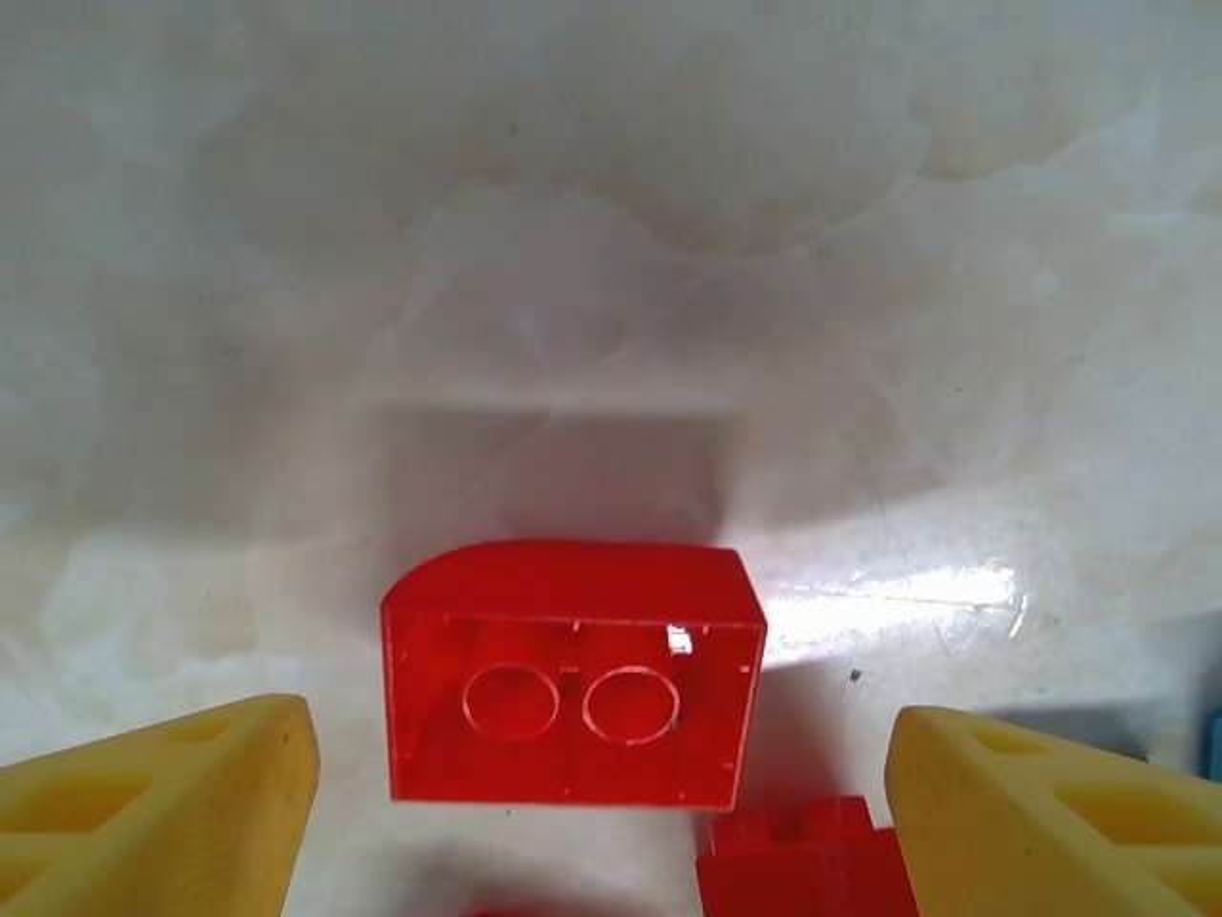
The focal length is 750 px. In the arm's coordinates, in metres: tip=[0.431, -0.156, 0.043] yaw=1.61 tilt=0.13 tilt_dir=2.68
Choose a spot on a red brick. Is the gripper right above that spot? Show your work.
Red brick: pixel (564, 669)
Where the gripper would land: (602, 713)
Offset right in the image ≈ -0.005 m
Offset up in the image ≈ 0.006 m
Image right, in the arm's axes = (cos(yaw), sin(yaw)) = (cos(1.61), sin(1.61)) = (-0.039, 0.999)
Image up, in the arm's axes = (-sin(yaw), cos(yaw)) = (-0.999, -0.039)
Move = offset right × image right + offset up × image up = -0.005 × (-0.039, 0.999) + 0.006 × (-0.999, -0.039) = (-0.006, -0.005) m
New position = tip + move = (0.431, -0.156) + (-0.006, -0.005) = (0.425, -0.161) m
Length of the move = √((-0.006)² + (-0.005)²) = 0.008 m
Lined up (within 0.02 m)? 0.008 < 0.02, so yes
